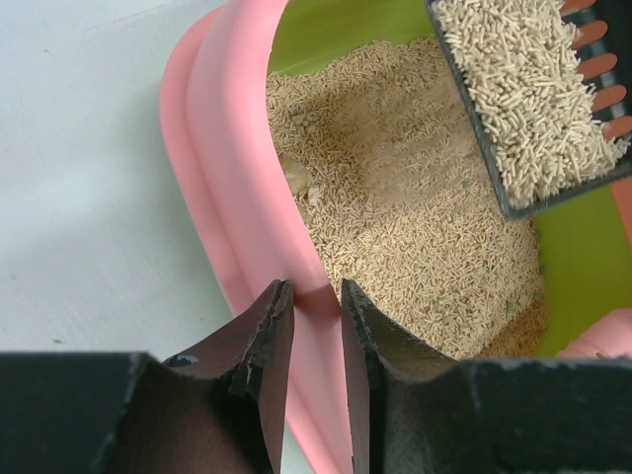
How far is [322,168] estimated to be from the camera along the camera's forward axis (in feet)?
0.912

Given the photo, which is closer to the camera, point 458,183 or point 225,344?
point 225,344

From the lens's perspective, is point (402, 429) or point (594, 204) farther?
point (594, 204)

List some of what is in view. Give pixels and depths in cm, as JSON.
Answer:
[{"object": "litter box", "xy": [227, 197], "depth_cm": 15.5}]

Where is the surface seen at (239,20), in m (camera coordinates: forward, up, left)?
(0.129, 0.074, 0.026)

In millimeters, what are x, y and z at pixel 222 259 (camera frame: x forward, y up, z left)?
(178, -8, 43)

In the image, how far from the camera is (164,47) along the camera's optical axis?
263 millimetres

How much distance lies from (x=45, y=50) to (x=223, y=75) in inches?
7.47

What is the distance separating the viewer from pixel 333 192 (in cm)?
27.8

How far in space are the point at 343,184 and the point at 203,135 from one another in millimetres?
145

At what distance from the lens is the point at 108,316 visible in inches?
9.78

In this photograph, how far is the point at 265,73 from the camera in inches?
5.34

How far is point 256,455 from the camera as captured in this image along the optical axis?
0.235 feet

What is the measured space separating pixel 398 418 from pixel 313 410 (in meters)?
0.139

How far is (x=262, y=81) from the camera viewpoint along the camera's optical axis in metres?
0.135

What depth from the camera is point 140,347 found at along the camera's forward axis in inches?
9.99

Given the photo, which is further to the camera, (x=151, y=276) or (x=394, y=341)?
(x=151, y=276)

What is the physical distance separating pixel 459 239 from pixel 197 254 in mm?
200
